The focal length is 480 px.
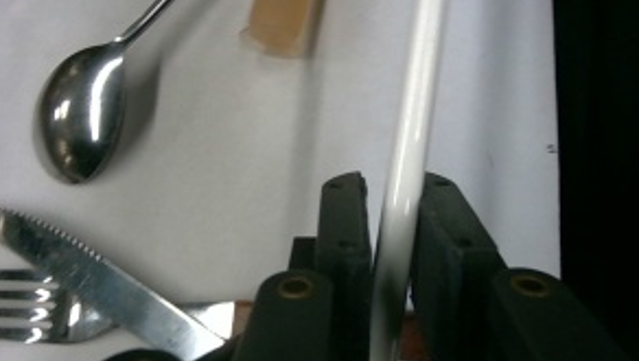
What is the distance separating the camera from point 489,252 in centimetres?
7.3

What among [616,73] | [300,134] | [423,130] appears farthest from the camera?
[616,73]

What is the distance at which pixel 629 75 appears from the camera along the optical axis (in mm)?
203

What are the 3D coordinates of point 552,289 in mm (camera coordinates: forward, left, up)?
(66, -33, -16)

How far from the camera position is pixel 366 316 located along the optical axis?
7.7cm

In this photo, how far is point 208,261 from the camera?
0.527 feet

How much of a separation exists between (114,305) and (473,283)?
12.4cm

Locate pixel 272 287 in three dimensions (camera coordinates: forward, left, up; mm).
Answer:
(70, 7, -16)

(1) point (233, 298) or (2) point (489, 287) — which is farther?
(1) point (233, 298)

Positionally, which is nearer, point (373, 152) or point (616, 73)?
point (373, 152)

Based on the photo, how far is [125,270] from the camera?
0.17 m

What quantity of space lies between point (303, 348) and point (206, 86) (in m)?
0.13

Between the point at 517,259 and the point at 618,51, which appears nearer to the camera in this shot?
the point at 517,259

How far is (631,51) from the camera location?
20.5cm

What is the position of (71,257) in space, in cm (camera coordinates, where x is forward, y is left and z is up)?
(16.0, 8.1, -2.5)

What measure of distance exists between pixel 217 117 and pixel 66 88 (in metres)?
0.05

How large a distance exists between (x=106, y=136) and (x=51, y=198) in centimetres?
3.1

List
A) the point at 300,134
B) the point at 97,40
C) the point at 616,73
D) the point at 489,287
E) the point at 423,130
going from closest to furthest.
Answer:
1. the point at 489,287
2. the point at 423,130
3. the point at 300,134
4. the point at 97,40
5. the point at 616,73

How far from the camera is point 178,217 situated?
0.17 m

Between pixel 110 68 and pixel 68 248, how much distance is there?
2.46 inches

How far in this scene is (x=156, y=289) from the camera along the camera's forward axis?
0.16 metres

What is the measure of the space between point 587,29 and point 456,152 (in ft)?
0.39

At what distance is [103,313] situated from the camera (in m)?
0.15
